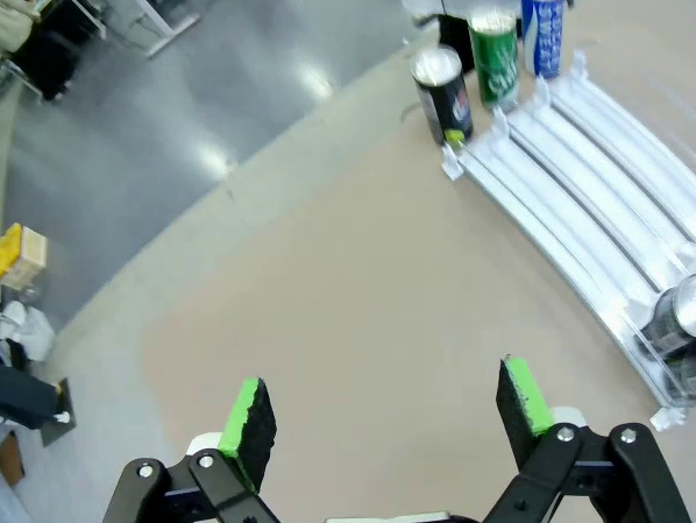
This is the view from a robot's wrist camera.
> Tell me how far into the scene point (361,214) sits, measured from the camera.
0.50 metres.
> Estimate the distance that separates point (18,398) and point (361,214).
1.92 metres.
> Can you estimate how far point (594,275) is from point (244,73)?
2.19 metres.
